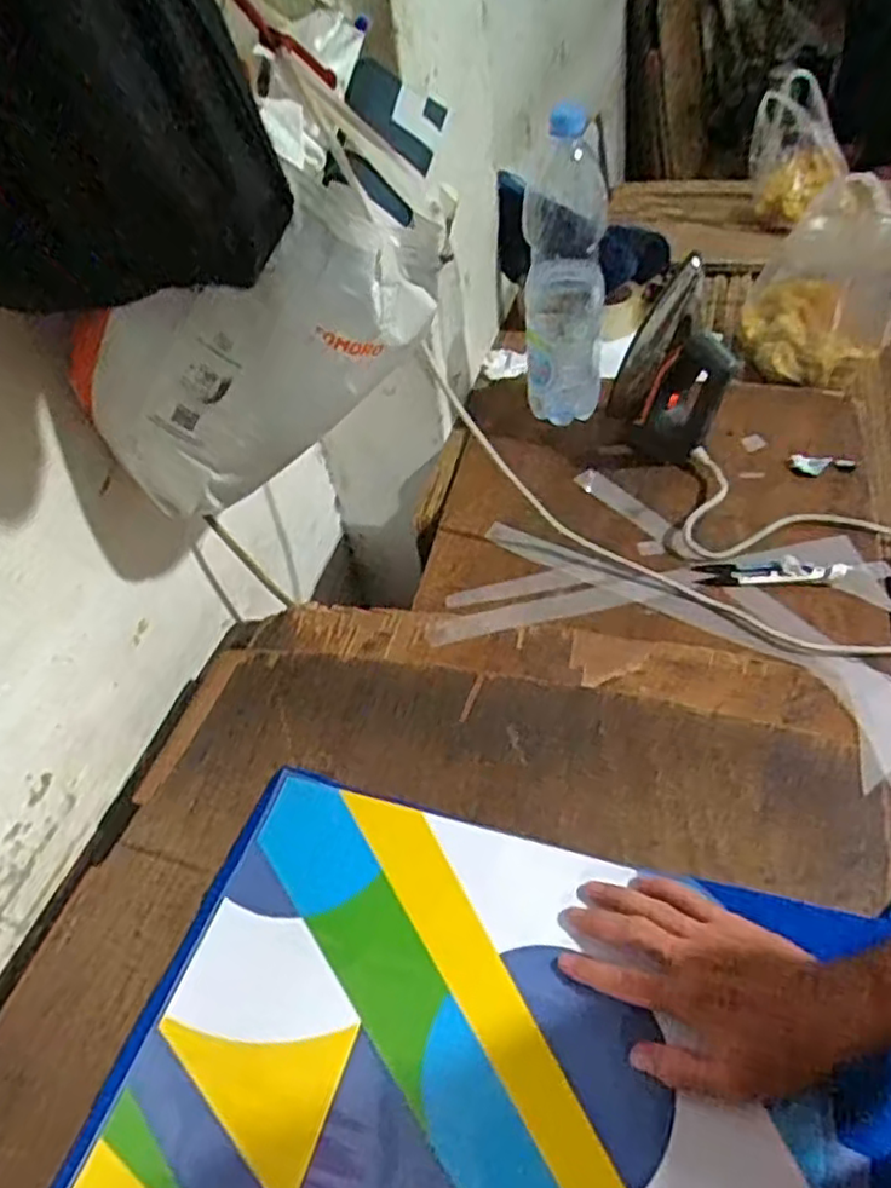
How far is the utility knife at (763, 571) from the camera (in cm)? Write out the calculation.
Edges: (692, 573), (853, 569)
Physical span parallel to the image plane ≈ 16.0 cm
Span in the image = √((853 - 692)² + (573 - 569)²) = 161 px
Focal length ≈ 810 px
Depth = focal length · physical span / span in the image = 810 · 16.0 / 161 = 80.5 cm
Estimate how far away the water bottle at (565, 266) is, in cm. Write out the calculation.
Edges: (565, 104), (563, 426)
Physical span parallel to the image plane ≈ 34.8 cm
Span in the image = √((565 - 563)² + (426 - 104)²) = 322 px
Depth = focal length · physical span / span in the image = 810 · 34.8 / 322 = 87.5 cm
